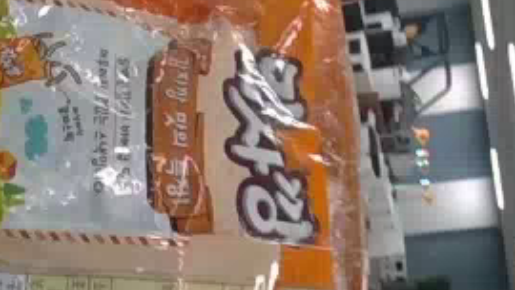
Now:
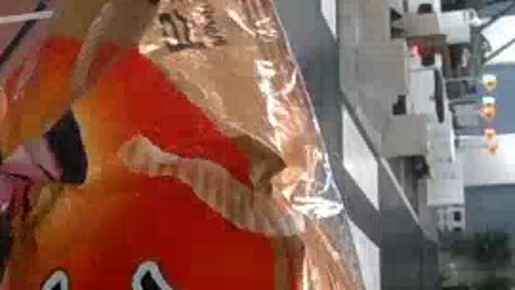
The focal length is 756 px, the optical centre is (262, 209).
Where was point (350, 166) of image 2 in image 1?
hidden
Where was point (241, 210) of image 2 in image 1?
out of view
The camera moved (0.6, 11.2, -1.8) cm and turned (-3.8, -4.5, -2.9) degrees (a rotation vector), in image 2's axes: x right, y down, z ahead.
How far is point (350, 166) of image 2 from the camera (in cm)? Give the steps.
Match in image 1: hidden, so can't triangulate
Depth ≈ 586.5 cm
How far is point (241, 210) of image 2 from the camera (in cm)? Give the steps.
Match in image 1: out of view, so can't triangulate
Depth ≈ 16.2 cm
